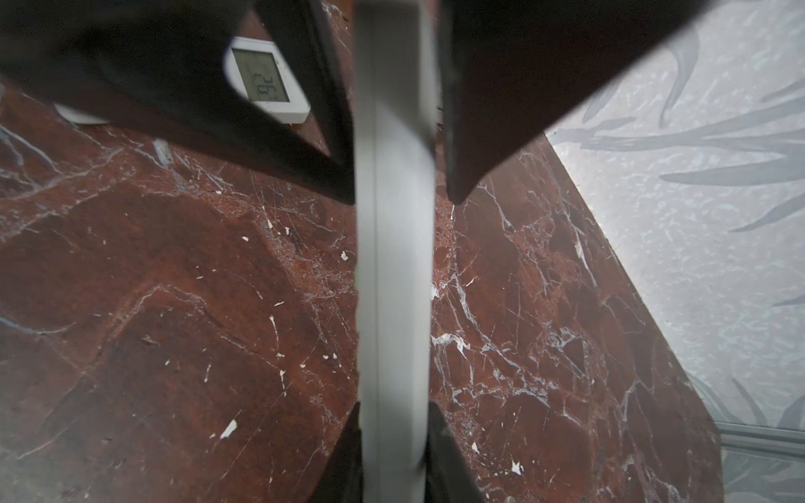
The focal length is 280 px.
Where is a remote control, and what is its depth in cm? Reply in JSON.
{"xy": [395, 283], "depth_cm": 5.7}
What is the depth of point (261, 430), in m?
0.151
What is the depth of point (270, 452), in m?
0.151
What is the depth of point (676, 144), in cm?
40.2
